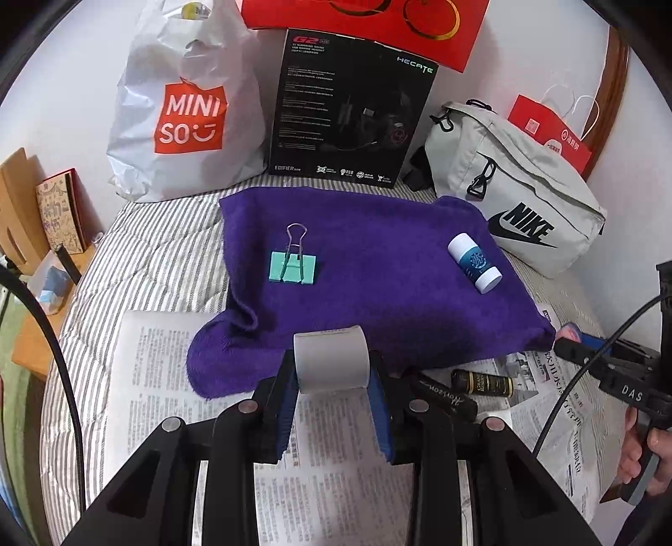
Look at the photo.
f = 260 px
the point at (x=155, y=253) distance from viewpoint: 238 mm
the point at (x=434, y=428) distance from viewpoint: 62 mm
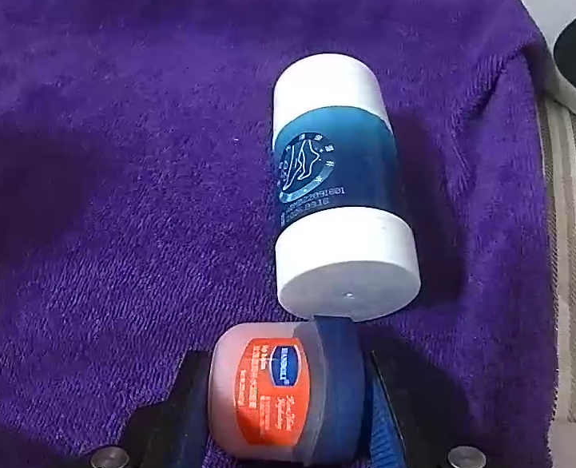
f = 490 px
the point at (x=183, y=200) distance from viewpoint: 159 mm
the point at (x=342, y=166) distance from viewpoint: 120 mm
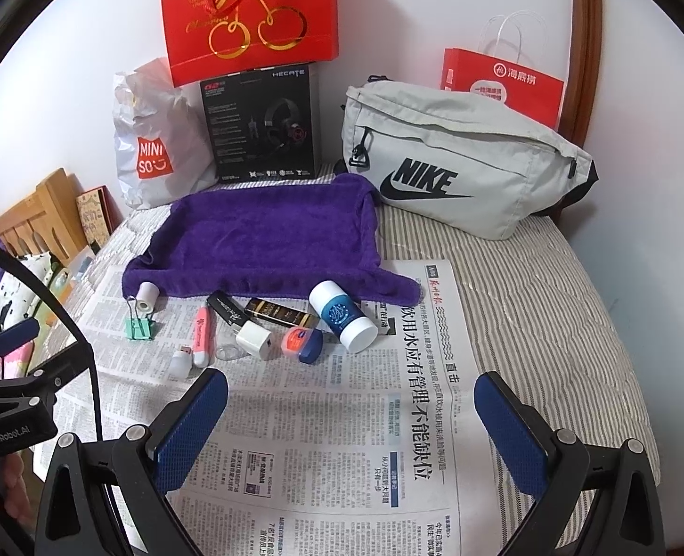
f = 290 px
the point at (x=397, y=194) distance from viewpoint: 434 mm
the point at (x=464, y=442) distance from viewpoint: 206 mm
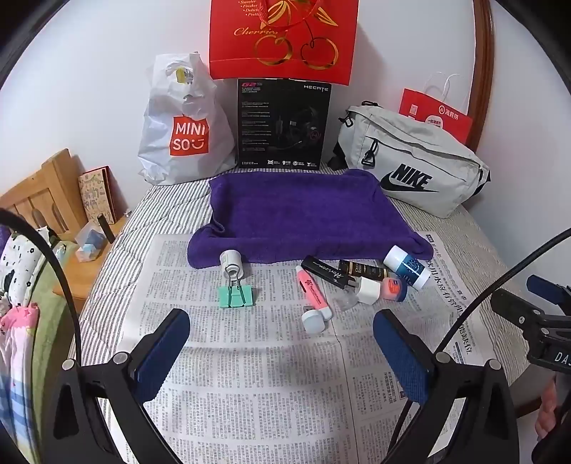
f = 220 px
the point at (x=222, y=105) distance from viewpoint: 443 mm
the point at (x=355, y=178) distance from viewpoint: 453 mm
